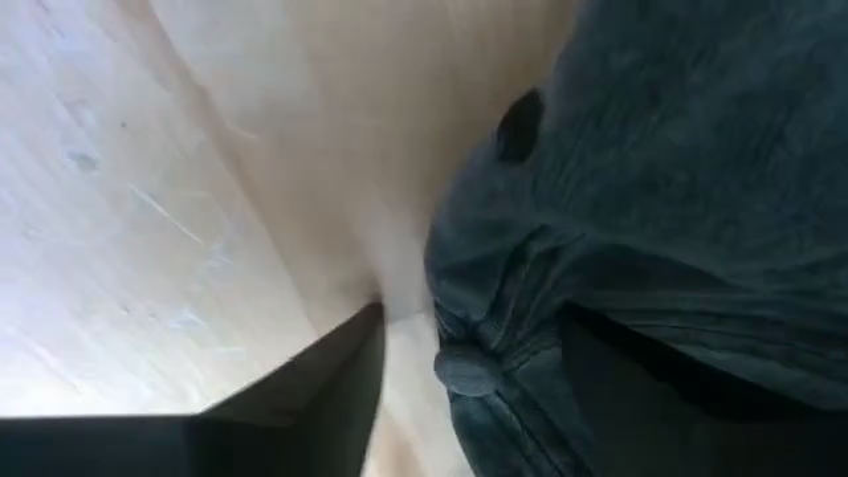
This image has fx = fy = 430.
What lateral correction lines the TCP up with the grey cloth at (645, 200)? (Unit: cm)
right by 3.1 centimeters
